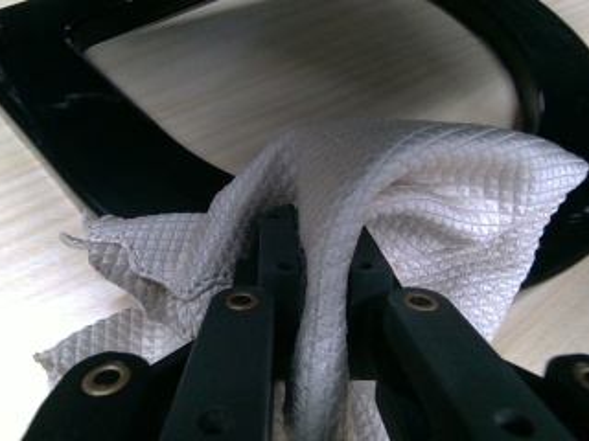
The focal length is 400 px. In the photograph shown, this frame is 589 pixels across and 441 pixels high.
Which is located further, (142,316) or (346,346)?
(142,316)

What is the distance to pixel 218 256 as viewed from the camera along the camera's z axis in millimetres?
97

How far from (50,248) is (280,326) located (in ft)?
0.305

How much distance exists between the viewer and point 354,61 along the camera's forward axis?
198mm

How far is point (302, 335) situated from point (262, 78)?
0.141 meters

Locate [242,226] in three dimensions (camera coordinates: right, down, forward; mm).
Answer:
(-13, 2, 98)

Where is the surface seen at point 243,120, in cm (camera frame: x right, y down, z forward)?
(-2.1, -4.2, 16.7)

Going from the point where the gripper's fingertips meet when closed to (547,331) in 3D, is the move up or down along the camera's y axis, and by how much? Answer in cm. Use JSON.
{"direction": "down", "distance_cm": 2.9}

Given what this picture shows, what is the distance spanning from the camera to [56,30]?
165 mm

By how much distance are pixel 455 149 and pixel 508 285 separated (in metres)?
0.040

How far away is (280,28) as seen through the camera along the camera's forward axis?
205 mm

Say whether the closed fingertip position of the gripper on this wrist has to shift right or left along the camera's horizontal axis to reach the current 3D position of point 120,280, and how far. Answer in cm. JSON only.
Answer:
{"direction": "left", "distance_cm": 4.9}

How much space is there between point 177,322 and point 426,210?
2.54 inches

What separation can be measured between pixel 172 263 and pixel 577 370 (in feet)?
0.275

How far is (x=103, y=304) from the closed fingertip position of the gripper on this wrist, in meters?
0.064

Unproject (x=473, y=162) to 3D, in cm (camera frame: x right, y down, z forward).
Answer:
(3.6, -1.2, 8.2)

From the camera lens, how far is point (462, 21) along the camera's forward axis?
229 millimetres

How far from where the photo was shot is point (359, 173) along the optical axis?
0.240 feet

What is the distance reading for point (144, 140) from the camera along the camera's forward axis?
14.4cm

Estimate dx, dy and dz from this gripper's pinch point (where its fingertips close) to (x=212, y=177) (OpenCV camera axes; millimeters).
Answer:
(-31, -22, 23)

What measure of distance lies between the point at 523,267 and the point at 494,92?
13.2 centimetres

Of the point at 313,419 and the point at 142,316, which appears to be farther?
the point at 142,316

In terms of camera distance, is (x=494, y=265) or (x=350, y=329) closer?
(x=350, y=329)

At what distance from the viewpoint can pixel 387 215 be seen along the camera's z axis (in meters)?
0.090

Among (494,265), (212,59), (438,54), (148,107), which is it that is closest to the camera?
(494,265)

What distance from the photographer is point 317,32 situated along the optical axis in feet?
0.681

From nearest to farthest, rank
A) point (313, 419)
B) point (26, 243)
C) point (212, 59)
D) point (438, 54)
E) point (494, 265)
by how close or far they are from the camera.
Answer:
1. point (313, 419)
2. point (494, 265)
3. point (26, 243)
4. point (212, 59)
5. point (438, 54)
